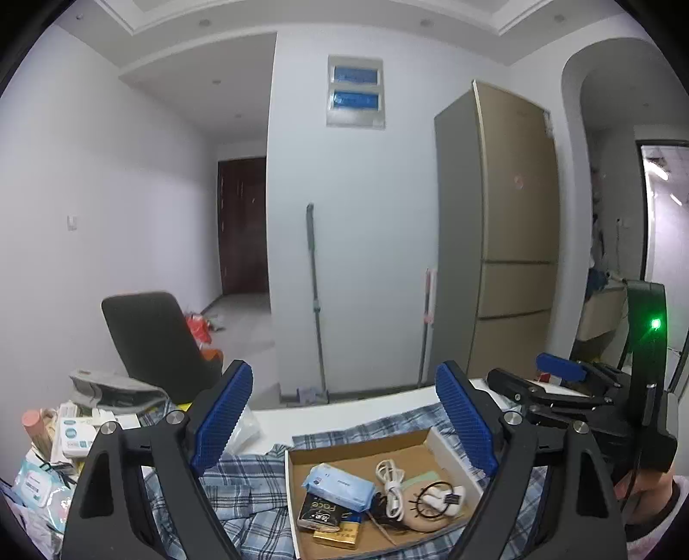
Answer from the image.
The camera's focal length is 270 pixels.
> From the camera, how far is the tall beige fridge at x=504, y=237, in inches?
37.9 in
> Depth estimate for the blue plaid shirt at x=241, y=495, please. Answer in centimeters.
25.2 cm
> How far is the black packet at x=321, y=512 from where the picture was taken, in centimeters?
23.1 cm
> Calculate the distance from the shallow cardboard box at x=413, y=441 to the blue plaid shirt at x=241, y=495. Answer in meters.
0.283 m
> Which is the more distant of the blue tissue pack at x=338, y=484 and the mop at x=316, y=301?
The mop
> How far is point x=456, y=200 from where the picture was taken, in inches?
46.1 in
